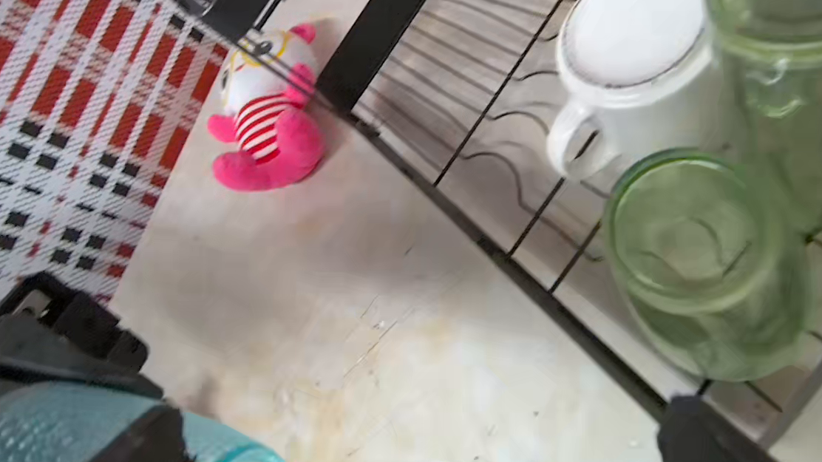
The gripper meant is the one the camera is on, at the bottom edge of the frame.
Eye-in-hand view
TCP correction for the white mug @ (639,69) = Right by 10.6 cm, up by 1.7 cm
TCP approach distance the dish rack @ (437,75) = 38.9 cm
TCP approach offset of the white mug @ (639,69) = 17.6 cm
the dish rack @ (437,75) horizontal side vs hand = Right
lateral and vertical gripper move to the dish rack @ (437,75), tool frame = Right by 1.3 cm, down by 5.2 cm
